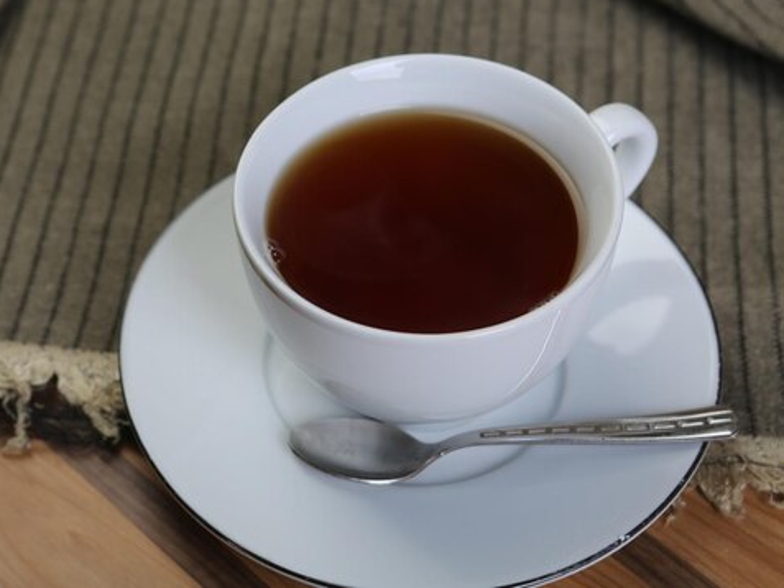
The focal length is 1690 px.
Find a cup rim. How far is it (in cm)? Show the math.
Location: (416, 335)
Edge pixels: (232, 211), (620, 220)
Span in the image = sqrt((620 - 232)^2 + (220 - 211)^2) = 388 px
Real span: about 9.2 cm
Distance from the camera = focal length * real span / span in the image = 1690 * 9.2 / 388 = 40.1 cm
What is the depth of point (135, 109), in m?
0.561
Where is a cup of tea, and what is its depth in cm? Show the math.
Location: (434, 229)
Edge pixels: (250, 288), (654, 153)
Span in the image = sqrt((654 - 250)^2 + (288 - 153)^2) = 426 px
Real span: about 11.1 cm
Distance from the camera = focal length * real span / span in the image = 1690 * 11.1 / 426 = 44.0 cm
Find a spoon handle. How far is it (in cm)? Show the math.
Location: (622, 429)
Edge pixels: (461, 445), (737, 426)
Span in the image = sqrt((737 - 461)^2 + (445 - 426)^2) = 277 px
Real span: about 6.8 cm
Distance from the camera = focal length * real span / span in the image = 1690 * 6.8 / 277 = 41.5 cm
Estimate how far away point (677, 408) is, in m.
0.431
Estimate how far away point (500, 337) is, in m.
0.393
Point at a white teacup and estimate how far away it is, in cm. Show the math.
Location: (461, 353)
Edge pixels: (303, 367), (622, 104)
Span in the image = sqrt((622 - 303)^2 + (367 - 104)^2) = 413 px
Real span: about 10.3 cm
Distance from the camera = focal length * real span / span in the image = 1690 * 10.3 / 413 = 42.1 cm
